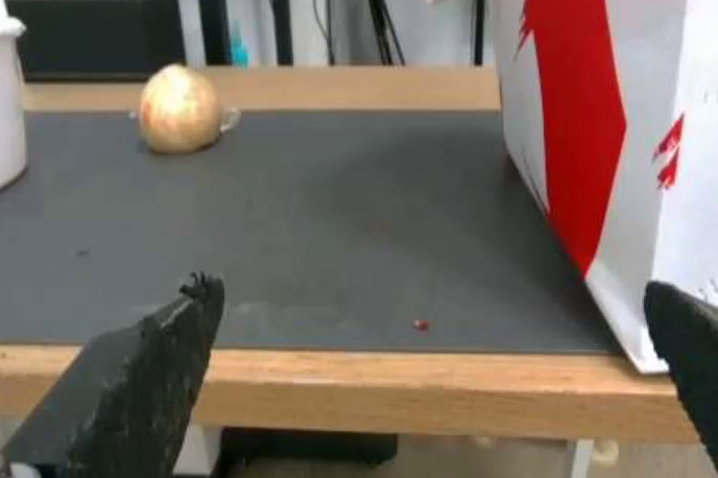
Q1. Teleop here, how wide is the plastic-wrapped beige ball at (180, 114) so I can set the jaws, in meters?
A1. Something like 0.075 meters.

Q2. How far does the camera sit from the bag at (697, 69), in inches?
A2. I'd say 8.2 inches.

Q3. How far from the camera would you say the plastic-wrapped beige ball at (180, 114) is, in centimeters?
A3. Roughly 47.6 centimeters from the viewpoint.

